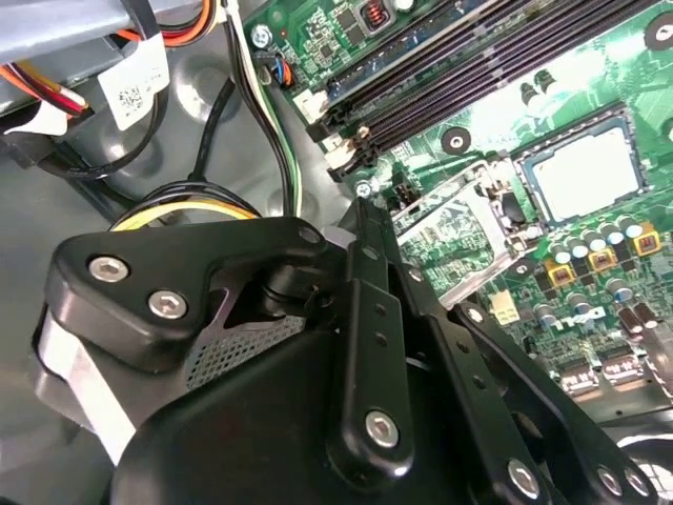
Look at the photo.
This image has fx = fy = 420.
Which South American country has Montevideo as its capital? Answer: Montevideo is the capital of Uruguay.
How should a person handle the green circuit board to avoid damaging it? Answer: Hold it by its edges and ground yourself first, so static doesn't harm the components.
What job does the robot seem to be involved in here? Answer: It seems to be assembling, servicing or taking apart a computer.
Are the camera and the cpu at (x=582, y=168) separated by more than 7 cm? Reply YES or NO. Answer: YES
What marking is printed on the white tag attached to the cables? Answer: It has a small black square code, like a QR code, printed on it.
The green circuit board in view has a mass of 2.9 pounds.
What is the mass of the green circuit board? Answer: 2.9 pounds
